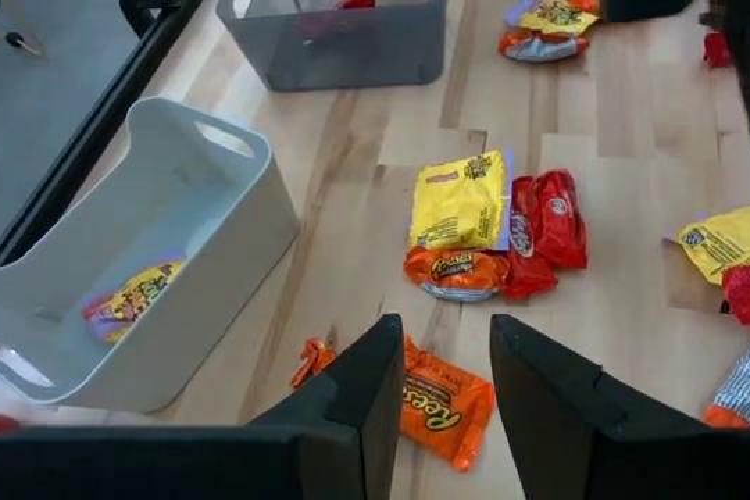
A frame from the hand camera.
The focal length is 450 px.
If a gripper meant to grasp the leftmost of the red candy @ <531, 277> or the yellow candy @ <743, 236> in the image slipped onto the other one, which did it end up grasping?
The yellow candy
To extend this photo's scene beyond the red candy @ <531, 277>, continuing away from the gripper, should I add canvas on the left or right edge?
Right
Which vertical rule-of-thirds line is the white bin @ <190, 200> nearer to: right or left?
Left
